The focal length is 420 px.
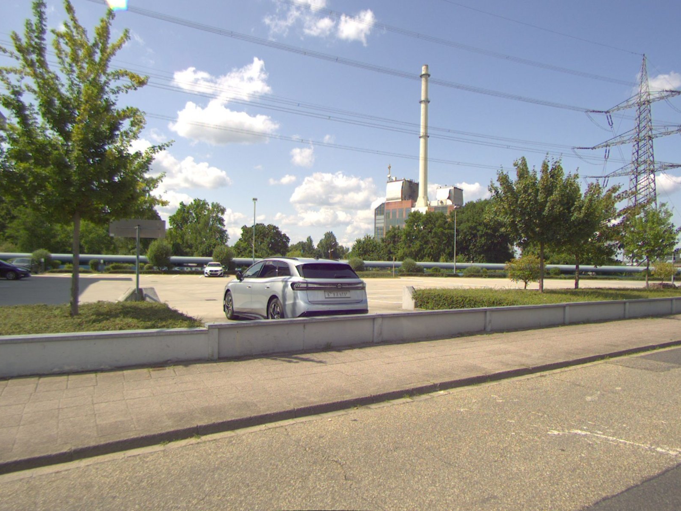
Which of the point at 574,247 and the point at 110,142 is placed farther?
the point at 574,247

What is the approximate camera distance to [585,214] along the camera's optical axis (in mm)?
12593

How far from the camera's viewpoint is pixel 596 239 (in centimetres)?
1702

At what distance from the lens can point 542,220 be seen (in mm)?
12839

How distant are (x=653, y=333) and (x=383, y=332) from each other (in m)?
6.46

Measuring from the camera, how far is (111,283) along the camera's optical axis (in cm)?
2145

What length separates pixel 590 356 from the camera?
293 inches

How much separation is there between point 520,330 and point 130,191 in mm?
8236

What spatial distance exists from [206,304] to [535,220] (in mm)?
10622

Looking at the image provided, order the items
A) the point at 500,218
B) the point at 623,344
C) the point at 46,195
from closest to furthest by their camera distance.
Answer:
1. the point at 46,195
2. the point at 623,344
3. the point at 500,218

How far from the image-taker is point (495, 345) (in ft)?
25.0

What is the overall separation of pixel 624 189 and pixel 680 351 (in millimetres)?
10766

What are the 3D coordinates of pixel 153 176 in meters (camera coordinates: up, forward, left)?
(1.44, 7.82, 3.56)

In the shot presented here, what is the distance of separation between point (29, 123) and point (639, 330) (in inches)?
505

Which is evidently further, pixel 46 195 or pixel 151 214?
pixel 151 214

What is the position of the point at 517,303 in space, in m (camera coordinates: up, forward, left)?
(-1.07, 9.86, -4.10)

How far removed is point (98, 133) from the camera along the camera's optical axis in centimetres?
657

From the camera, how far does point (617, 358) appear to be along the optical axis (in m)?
7.26

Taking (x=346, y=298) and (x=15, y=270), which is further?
(x=15, y=270)

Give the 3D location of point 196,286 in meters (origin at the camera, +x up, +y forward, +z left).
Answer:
(-1.61, 22.40, 7.79)

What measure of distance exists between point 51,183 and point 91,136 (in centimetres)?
137

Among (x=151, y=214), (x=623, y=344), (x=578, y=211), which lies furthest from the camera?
(x=578, y=211)

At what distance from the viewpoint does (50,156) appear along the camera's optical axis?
6.21 metres
